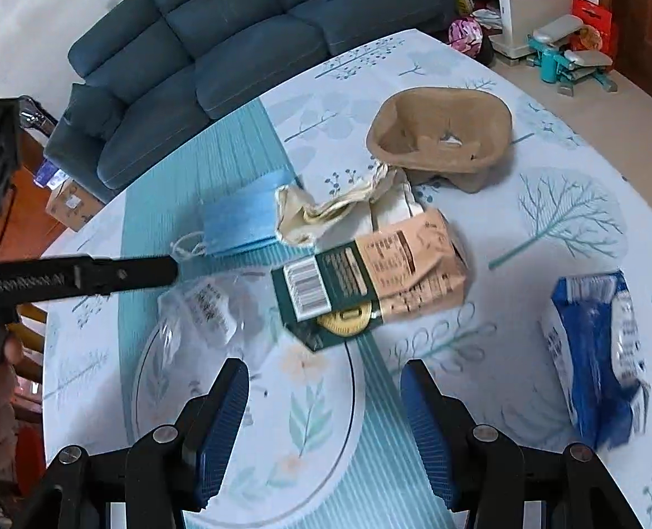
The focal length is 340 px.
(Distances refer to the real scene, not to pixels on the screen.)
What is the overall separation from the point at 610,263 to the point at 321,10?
179.2 cm

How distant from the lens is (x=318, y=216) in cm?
21.6

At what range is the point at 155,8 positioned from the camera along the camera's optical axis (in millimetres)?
1461

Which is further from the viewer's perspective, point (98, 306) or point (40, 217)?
point (40, 217)

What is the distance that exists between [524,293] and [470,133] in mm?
145

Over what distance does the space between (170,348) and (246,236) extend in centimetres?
12.9

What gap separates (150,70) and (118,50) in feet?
0.967

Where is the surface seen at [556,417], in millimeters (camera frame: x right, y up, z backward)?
(148, -95, -165)

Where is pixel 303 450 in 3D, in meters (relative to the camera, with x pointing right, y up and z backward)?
(-0.015, -0.128, -0.211)

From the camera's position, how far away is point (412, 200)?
23.1 cm

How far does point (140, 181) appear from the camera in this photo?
0.478 m

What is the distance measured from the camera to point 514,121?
289mm

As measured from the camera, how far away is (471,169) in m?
0.215

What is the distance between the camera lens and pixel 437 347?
217 millimetres

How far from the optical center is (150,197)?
0.435 m

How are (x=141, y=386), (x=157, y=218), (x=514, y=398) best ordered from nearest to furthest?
(x=514, y=398) < (x=141, y=386) < (x=157, y=218)

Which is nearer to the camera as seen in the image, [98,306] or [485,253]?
[485,253]

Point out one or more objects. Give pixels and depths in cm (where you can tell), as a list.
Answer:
- wrapper (203, 314)
- brown pulp cup carrier (443, 135): 27.4 cm
- white cabinet (520, 9)
- dark blue sofa (253, 19): 163.7 cm
